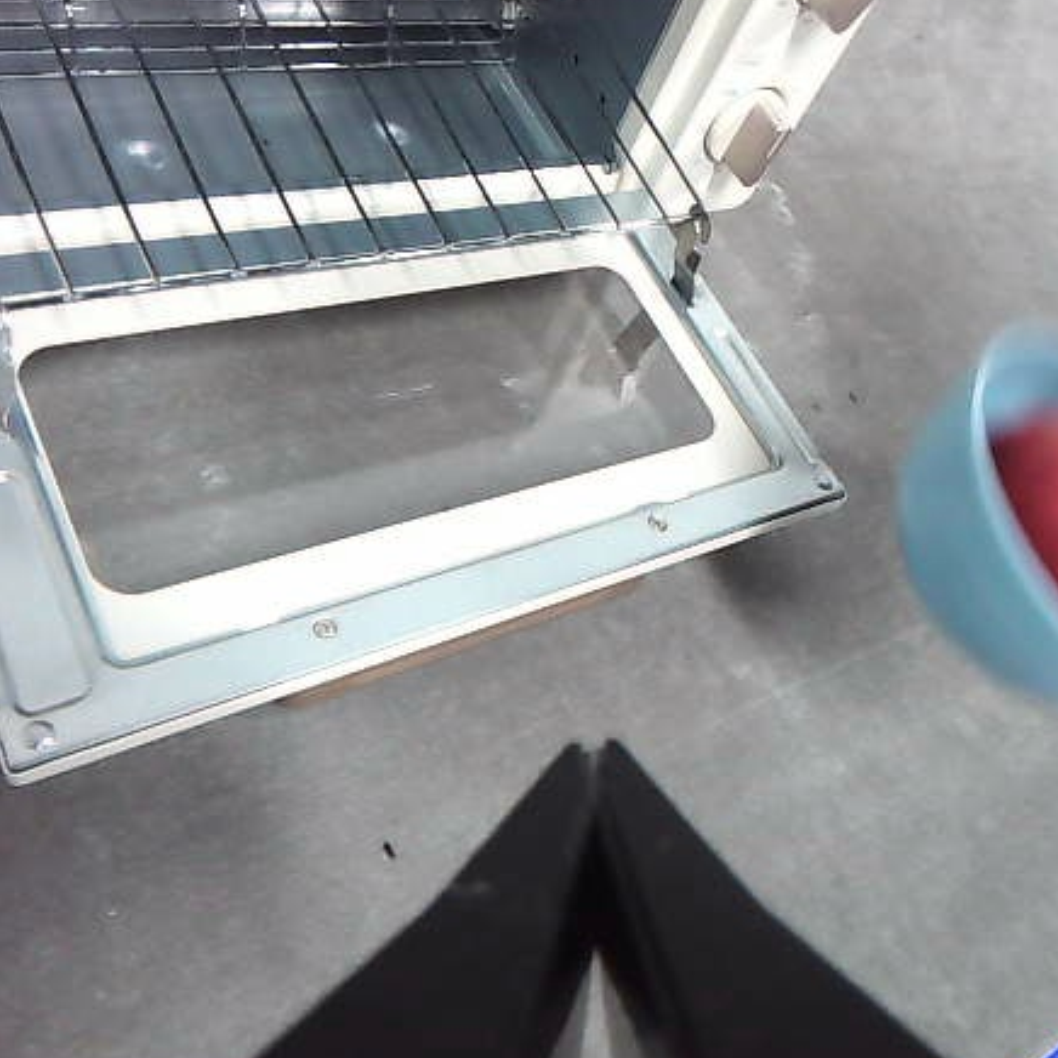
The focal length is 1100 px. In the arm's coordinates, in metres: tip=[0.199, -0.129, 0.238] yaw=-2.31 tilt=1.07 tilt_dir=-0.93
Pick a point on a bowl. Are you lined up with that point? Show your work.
Bowl: pixel (964, 552)
Going straight down, the gripper lands: below the picture
Offset right in the picture ≈ 0.150 m
Offset up in the picture ≈ 0.141 m
Picture right, in the arm's axes = (cos(yaw), sin(yaw)) = (cos(-2.31), sin(-2.31)) = (-0.674, -0.739)
Picture up, in the arm's axes = (-sin(yaw), cos(yaw)) = (0.739, -0.674)
Move = offset right * picture right + offset up * picture up = 0.150 * (-0.674, -0.739) + 0.141 * (0.739, -0.674) = (0.003, -0.206) m
New position = tip + move = (0.199, -0.129) + (0.003, -0.206) = (0.202, -0.335) m
Length of the move = sqrt(0.003^2 + (-0.206)^2) = 0.206 m
Lined up (within 0.02 m)? 0.206 >= 0.02, so no
